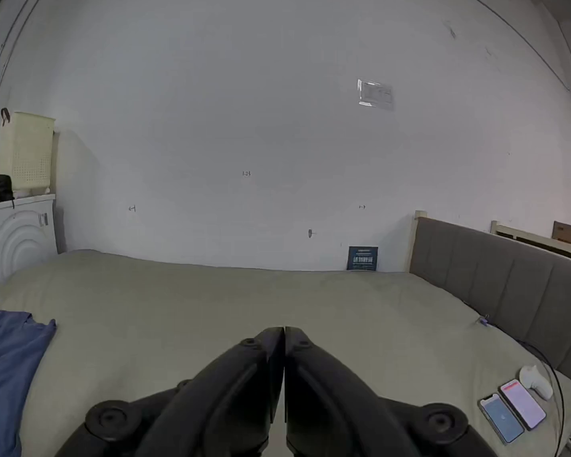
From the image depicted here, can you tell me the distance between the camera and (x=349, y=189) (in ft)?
3.71

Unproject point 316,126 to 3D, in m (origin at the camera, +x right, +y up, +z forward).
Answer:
(0.157, 0.511, 1.064)

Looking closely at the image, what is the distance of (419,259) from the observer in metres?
1.04

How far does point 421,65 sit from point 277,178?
1.20 m

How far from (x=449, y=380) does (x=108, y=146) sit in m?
1.73

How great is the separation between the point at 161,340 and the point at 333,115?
3.889ft

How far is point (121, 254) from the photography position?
1.09m

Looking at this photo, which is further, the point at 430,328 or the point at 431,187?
the point at 431,187

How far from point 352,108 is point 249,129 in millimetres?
548

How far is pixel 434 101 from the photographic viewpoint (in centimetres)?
106.9

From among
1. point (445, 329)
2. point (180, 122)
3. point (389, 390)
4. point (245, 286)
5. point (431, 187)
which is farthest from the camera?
point (431, 187)

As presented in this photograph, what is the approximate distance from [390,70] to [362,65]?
17.9 cm

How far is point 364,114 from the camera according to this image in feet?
3.50

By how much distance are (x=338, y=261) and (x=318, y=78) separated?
3.235 feet

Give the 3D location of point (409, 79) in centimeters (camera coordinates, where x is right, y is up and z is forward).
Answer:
(74.8, 89.2, 103.8)

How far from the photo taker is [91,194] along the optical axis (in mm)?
1014

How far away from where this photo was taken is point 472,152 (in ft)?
3.75

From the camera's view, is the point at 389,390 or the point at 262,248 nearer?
the point at 389,390

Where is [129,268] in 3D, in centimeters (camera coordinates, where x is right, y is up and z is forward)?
(-74.2, -19.0, 90.2)

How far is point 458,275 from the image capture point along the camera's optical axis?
0.73m

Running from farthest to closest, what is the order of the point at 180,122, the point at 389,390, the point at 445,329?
1. the point at 180,122
2. the point at 445,329
3. the point at 389,390

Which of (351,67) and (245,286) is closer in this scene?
(245,286)

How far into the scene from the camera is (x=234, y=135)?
3.416 feet
